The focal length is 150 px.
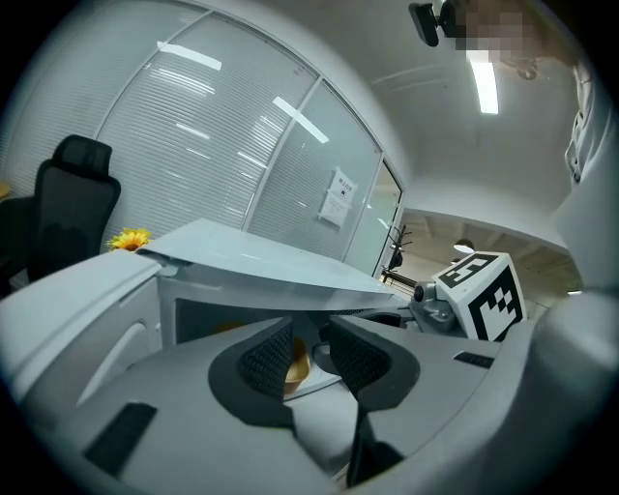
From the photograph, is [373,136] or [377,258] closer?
[373,136]

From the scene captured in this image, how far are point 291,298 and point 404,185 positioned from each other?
2.573 m

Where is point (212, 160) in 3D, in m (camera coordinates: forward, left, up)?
(0.644, 0.533, 0.470)

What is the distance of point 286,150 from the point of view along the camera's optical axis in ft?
2.859

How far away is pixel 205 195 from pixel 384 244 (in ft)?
7.331

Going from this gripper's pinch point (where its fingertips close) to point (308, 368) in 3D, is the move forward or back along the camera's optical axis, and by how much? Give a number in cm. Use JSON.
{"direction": "forward", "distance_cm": 8.3}

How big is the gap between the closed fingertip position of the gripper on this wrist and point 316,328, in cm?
26.4

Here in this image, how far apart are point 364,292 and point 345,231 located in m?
1.271

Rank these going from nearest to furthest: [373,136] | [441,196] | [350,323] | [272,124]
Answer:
[350,323], [272,124], [373,136], [441,196]

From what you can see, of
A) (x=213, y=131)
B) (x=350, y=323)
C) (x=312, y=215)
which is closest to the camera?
(x=350, y=323)

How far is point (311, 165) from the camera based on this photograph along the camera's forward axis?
101.1 centimetres

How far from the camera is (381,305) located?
248 mm

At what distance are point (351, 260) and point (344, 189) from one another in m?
0.800

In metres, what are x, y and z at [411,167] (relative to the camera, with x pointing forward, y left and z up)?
(2.003, -1.717, 1.341)

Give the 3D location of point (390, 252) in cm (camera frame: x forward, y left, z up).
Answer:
(209.5, -124.2, -9.3)

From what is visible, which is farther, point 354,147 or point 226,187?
point 354,147

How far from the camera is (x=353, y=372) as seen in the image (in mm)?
66

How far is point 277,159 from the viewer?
0.853 meters

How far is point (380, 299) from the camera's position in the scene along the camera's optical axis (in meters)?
0.238

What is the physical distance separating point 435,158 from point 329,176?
237.8 centimetres

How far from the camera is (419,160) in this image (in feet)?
6.777

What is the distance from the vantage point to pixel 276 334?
8.5 cm

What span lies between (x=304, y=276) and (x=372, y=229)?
1823 mm

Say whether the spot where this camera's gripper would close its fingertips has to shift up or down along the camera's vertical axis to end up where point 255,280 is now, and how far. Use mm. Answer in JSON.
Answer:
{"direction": "up", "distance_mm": 25}

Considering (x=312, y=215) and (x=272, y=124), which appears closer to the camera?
(x=272, y=124)

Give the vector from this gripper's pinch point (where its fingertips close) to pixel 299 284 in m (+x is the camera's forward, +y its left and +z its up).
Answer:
(0.028, 0.018, 0.017)

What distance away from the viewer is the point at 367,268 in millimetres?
1942
